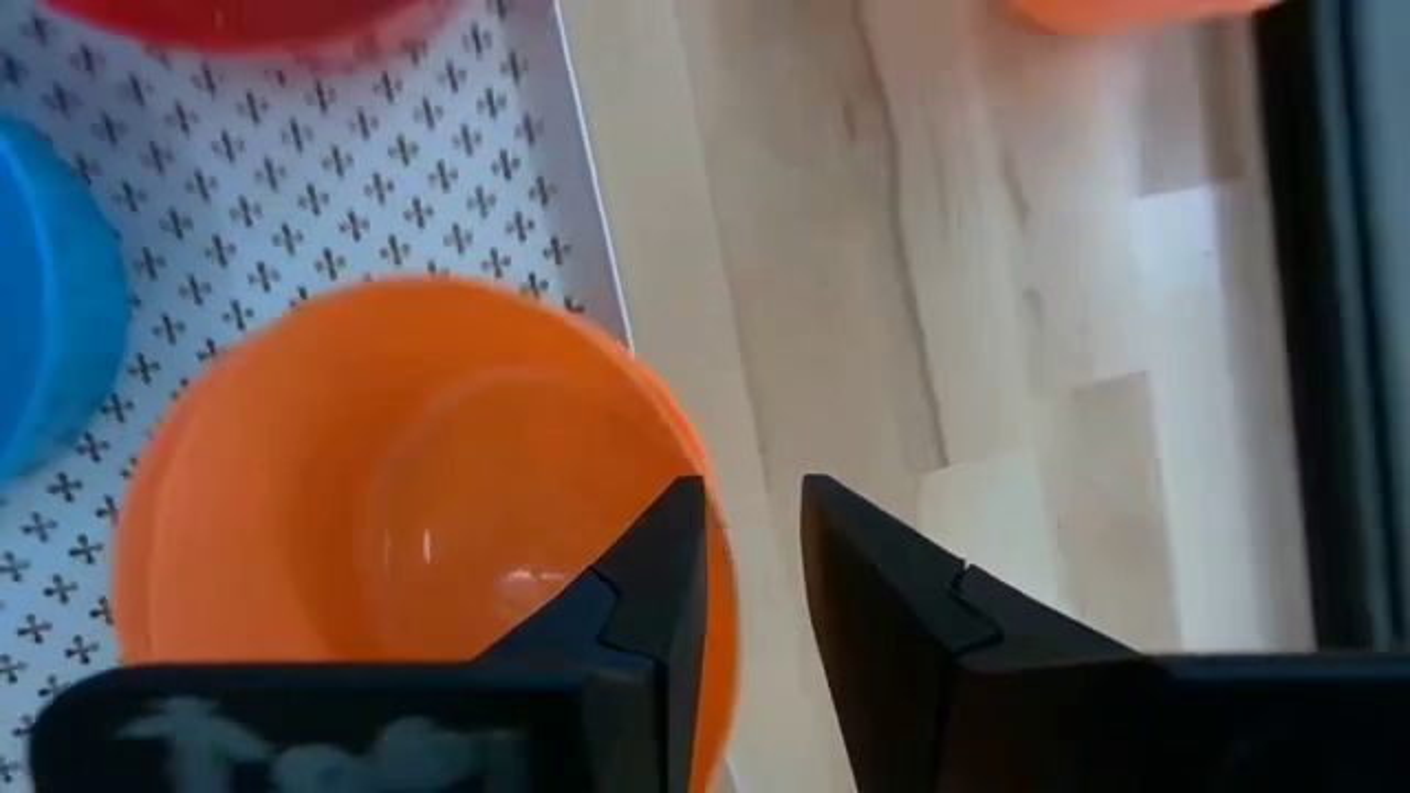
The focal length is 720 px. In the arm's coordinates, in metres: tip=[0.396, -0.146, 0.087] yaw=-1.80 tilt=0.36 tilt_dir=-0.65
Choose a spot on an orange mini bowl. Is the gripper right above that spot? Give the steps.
Orange mini bowl: pixel (377, 507)
Where the gripper would land: (687, 449)
Error right in the image ≈ -0.081 m
Error up in the image ≈ -0.014 m
Image right, in the arm's axes = (cos(yaw), sin(yaw)) = (cos(-1.80), sin(-1.80)) = (-0.227, -0.974)
Image up, in the arm's axes = (-sin(yaw), cos(yaw)) = (0.974, -0.227)
Move = error right × image right + error up × image up = -0.081 × (-0.227, -0.974) + (-0.014) × (0.974, -0.227) = (0.005, 0.082) m
Target = tip + move = (0.396, -0.146) + (0.005, 0.082) = (0.401, -0.064) m
Distance to move = √(0.005² + 0.082²) = 0.082 m
Lined up (within 0.02 m)? 0.082 ≥ 0.02, so no
